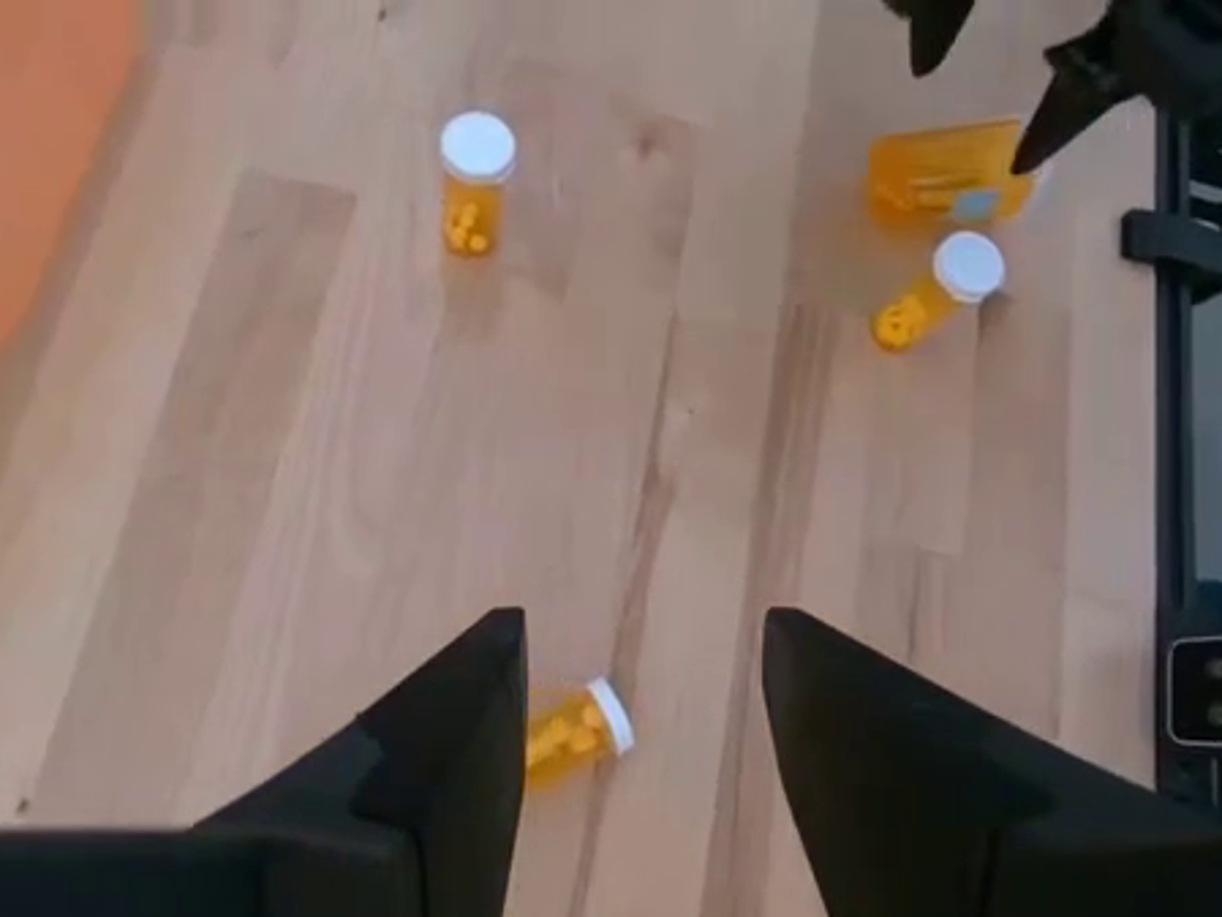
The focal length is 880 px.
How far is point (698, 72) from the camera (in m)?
0.411
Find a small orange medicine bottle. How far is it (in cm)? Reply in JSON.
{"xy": [583, 733], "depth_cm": 30.9}
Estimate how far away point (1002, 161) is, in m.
0.375
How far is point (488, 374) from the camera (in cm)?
35.6
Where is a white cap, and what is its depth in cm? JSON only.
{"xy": [474, 134], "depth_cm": 31.3}
